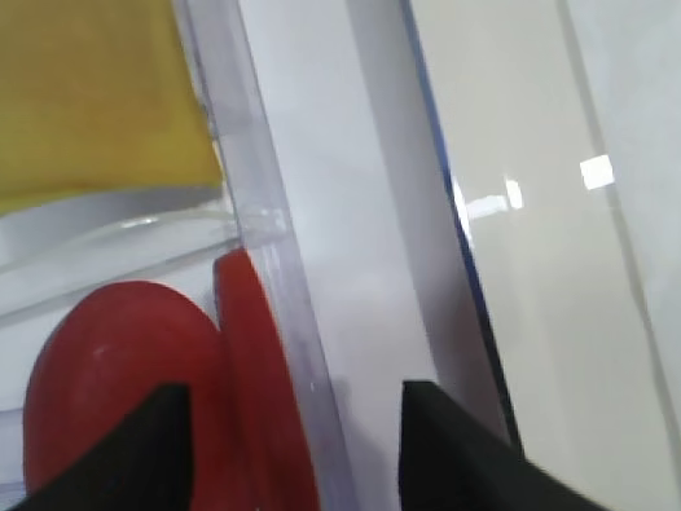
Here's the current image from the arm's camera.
The along-axis distance from the fingertips to the cheese works out to 2 inches.
The picture puts the tomato slices at a depth of 6 inches.
In tool coordinates, the vertical delta from the gripper's pointing axis to the cheese is 2 inches up.
